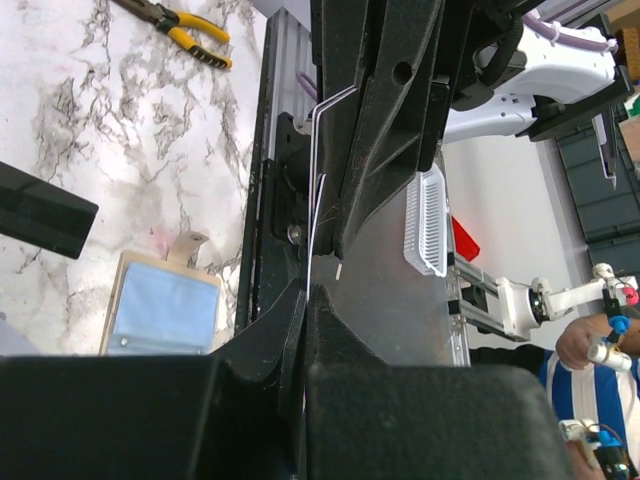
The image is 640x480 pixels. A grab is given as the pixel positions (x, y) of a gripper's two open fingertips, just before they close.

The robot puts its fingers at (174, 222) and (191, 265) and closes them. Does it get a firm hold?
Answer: Yes

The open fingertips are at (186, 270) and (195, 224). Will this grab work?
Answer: Yes

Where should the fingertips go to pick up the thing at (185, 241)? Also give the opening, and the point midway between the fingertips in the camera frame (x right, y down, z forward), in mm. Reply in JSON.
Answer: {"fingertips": [[168, 238], [200, 250]], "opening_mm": 35, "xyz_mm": [-134, 0, 379]}

